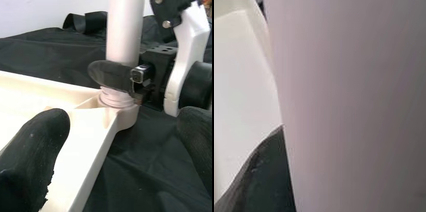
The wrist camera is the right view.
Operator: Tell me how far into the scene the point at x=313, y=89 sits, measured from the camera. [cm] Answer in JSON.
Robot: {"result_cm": 5.2}
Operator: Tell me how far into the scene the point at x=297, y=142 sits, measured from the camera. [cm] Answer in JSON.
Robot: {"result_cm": 5.6}
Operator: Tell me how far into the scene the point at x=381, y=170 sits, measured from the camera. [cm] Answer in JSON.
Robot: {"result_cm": 5.1}
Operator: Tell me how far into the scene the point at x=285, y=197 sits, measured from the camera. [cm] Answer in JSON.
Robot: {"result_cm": 6.4}
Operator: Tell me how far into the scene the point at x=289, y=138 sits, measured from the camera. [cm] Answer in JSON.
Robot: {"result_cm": 5.8}
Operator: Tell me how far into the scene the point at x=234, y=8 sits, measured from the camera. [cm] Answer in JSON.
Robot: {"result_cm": 35.9}
